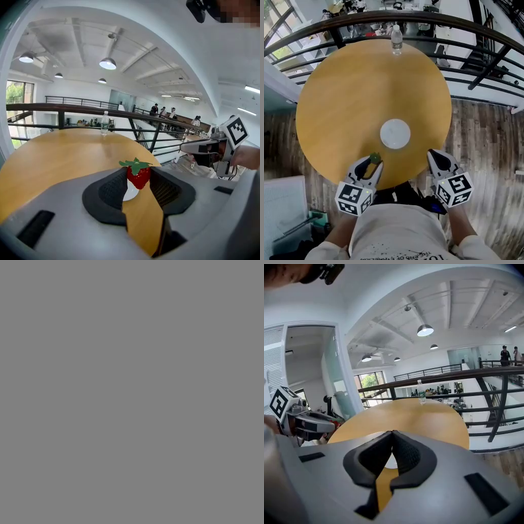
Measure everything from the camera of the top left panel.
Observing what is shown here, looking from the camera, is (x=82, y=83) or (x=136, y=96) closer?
(x=82, y=83)

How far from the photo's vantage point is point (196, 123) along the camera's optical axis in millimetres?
3253

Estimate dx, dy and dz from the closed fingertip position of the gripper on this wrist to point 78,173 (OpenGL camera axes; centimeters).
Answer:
(-26.4, -15.1, -19.5)

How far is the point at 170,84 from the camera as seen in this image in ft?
14.99

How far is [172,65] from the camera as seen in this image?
8.812ft

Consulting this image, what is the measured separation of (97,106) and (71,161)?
21.185 feet

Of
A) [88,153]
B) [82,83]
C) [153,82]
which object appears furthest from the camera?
[153,82]

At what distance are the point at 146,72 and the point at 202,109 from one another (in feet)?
16.61

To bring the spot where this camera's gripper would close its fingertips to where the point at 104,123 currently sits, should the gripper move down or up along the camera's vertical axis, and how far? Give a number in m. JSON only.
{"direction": "up", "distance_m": 0.116}

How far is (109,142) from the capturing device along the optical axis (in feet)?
2.10

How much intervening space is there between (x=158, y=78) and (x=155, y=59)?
1.97 meters

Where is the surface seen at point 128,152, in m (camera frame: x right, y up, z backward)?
(-0.015, -0.168, -0.557)

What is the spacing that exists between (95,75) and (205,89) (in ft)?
21.66

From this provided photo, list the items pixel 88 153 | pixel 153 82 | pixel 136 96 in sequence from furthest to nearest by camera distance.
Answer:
pixel 136 96, pixel 153 82, pixel 88 153

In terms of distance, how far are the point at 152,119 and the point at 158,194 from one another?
1127mm

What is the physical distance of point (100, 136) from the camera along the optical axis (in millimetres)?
713

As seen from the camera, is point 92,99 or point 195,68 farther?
point 92,99

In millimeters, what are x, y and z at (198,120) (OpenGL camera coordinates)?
(3745, 549, -3272)

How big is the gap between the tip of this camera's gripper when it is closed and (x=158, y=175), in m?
0.04

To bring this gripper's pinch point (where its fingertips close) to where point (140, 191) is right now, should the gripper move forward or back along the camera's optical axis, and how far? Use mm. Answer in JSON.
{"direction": "forward", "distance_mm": 171}

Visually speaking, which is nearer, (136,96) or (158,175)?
(158,175)

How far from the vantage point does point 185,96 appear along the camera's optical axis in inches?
192.51

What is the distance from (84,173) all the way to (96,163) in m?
0.09

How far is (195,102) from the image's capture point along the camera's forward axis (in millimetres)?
4653

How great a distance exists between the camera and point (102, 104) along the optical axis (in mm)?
6102

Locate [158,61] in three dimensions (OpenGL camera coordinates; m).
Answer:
(1.372, 3.576, -2.982)

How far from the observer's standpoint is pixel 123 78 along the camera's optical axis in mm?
5770
